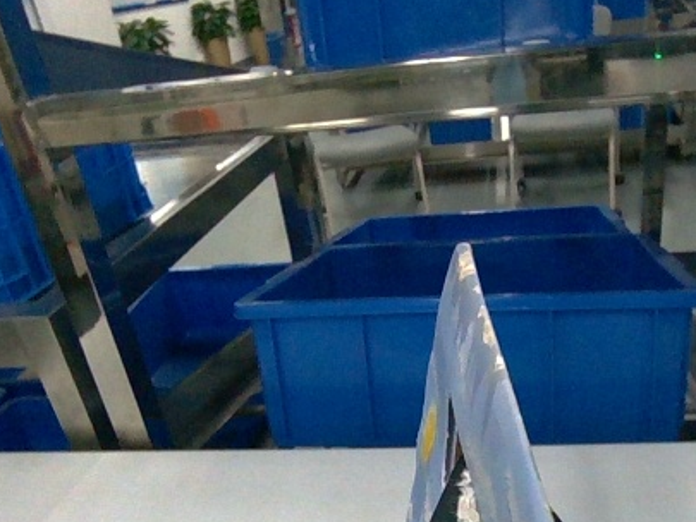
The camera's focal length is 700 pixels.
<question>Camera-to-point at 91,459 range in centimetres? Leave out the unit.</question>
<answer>73.1</answer>
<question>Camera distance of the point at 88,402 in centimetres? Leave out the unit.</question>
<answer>75.1</answer>
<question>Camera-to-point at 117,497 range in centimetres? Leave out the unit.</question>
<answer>66.8</answer>
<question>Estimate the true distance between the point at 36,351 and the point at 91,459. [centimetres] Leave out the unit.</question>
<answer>12.5</answer>
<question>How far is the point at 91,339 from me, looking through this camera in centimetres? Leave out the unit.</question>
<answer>70.7</answer>
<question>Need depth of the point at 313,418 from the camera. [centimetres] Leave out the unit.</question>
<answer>75.8</answer>
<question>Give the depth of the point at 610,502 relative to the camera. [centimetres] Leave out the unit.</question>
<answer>54.1</answer>
